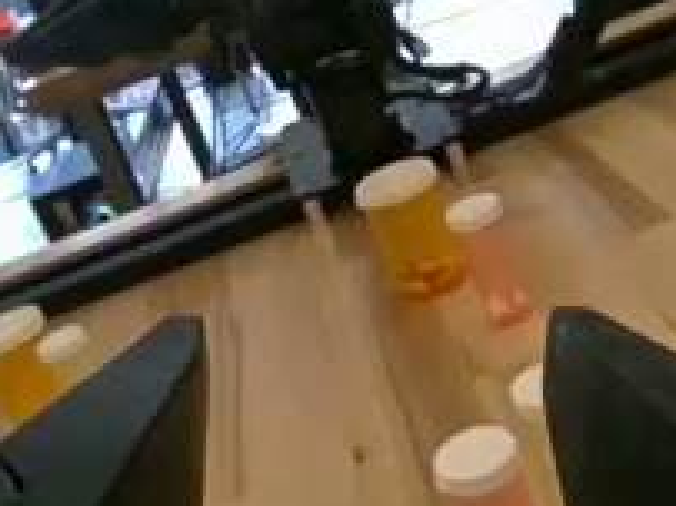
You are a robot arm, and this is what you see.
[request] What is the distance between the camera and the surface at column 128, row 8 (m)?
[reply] Roughly 0.576 metres from the viewpoint.
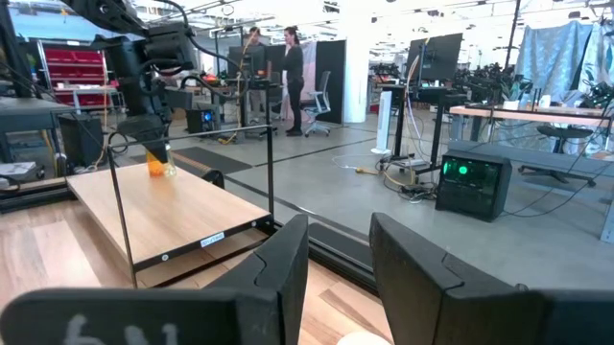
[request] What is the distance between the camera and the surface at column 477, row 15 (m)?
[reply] Roughly 4.604 metres from the viewpoint.
